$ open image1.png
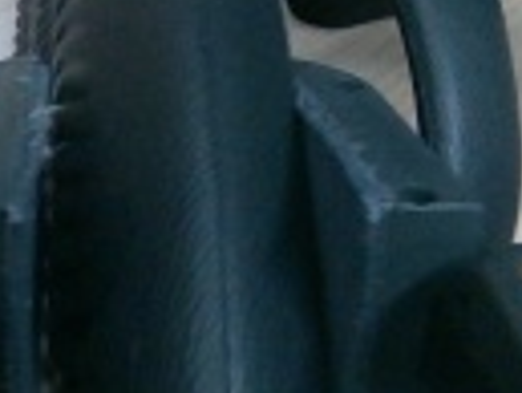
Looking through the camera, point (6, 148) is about 8.1 centimetres away.
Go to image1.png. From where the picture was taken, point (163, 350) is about 7.8 centimetres away.
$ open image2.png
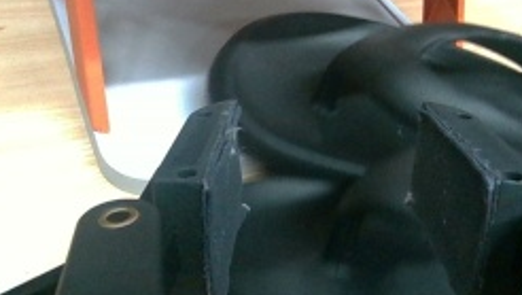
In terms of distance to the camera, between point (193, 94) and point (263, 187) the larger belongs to point (193, 94).
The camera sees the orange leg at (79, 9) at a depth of 19.2 centimetres.
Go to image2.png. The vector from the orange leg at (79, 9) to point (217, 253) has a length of 14.9 centimetres.
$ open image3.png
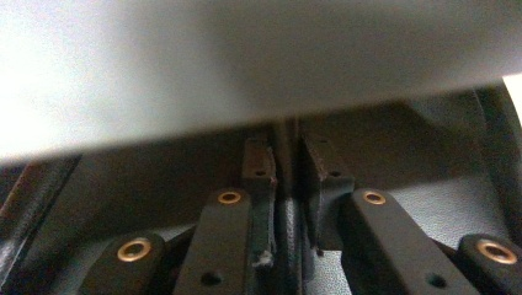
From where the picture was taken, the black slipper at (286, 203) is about 9.8 centimetres away.
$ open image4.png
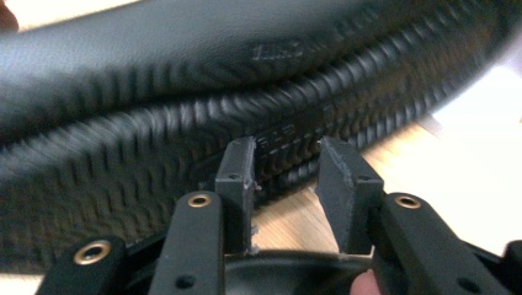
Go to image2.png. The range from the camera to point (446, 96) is 20.6 centimetres.
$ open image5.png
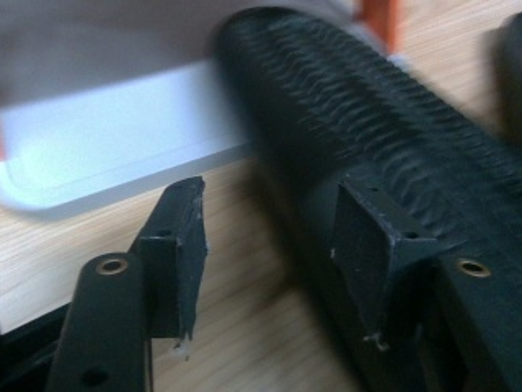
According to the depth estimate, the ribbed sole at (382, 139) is 12.7 centimetres from the camera.
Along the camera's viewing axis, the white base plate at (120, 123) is 16.9 centimetres out.
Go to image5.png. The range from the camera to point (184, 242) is 7.7 centimetres.
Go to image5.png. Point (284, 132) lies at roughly 13.2 centimetres from the camera.
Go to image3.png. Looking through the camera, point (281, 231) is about 9.4 centimetres away.
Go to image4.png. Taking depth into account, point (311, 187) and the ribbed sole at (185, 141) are 8.8 centimetres apart.
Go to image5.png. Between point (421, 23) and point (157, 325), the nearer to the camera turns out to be point (157, 325).
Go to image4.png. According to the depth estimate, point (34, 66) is 7.2 centimetres from the camera.
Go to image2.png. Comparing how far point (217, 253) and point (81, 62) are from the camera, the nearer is point (217, 253).
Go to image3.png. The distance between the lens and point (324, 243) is 8.8 centimetres.
